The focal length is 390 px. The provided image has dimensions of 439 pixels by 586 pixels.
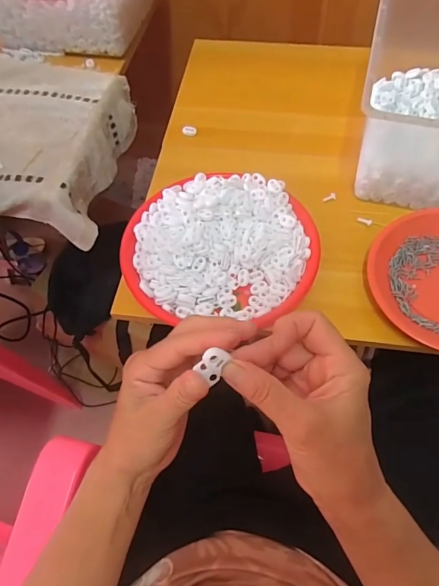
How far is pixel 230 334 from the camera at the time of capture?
9.75 inches

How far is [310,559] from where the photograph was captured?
0.324 metres

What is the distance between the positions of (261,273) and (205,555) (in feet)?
0.992

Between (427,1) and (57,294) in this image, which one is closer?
(427,1)

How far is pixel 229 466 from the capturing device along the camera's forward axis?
435 mm

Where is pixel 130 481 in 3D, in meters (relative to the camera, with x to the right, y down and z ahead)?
(-0.065, 0.139, 0.280)

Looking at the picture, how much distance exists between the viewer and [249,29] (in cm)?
89.0

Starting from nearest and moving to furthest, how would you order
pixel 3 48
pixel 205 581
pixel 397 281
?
1. pixel 205 581
2. pixel 397 281
3. pixel 3 48

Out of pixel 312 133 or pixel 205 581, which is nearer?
pixel 205 581

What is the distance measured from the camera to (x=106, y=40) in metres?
0.688

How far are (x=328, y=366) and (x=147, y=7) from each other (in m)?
0.793

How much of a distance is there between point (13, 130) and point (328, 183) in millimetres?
486

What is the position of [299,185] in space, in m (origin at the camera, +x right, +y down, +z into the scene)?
(0.117, -0.153, 0.568)

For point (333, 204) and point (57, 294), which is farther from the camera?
point (57, 294)

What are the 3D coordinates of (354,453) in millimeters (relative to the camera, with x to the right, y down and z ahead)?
(78, 93, 215)

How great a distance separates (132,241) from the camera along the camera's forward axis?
1.634 feet

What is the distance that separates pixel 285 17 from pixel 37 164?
2.044ft

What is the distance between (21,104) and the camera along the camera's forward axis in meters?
0.657

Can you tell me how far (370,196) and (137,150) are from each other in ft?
2.525

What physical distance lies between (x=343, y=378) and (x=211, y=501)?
0.913 feet

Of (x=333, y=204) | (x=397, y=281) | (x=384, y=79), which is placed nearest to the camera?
(x=397, y=281)

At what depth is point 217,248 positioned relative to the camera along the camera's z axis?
1.598 ft

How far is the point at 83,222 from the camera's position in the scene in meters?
0.588
